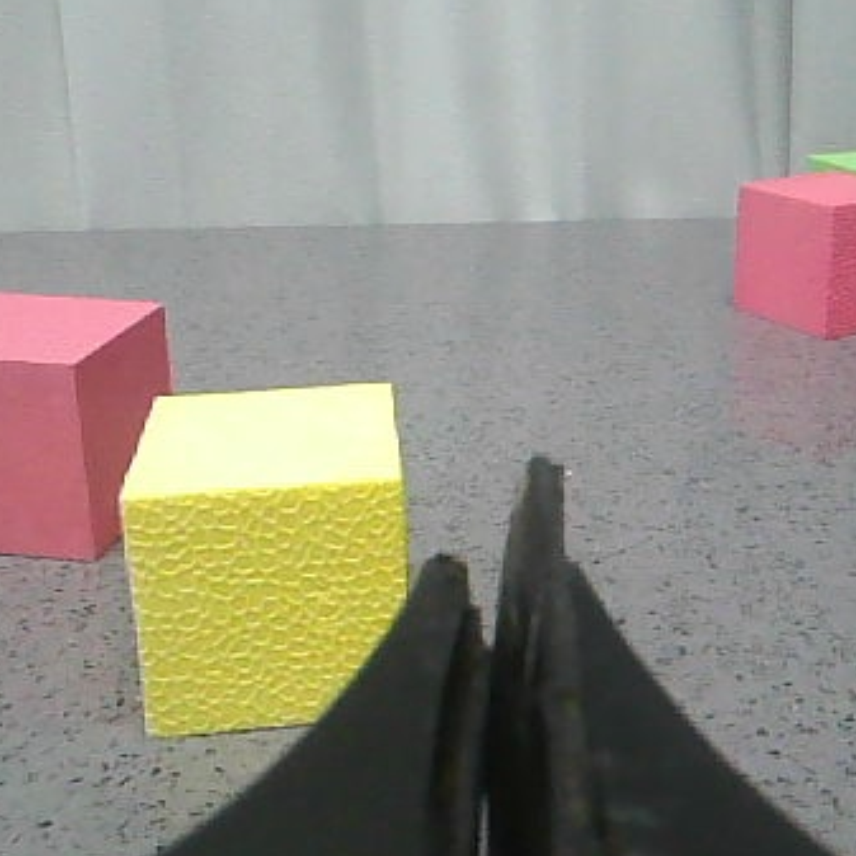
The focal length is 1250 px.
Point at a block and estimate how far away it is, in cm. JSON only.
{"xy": [16, 397], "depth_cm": 34.8}
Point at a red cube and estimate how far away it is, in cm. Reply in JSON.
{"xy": [829, 242], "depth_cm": 53.4}
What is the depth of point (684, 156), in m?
0.77
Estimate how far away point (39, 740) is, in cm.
28.3
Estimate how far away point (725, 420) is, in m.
0.46
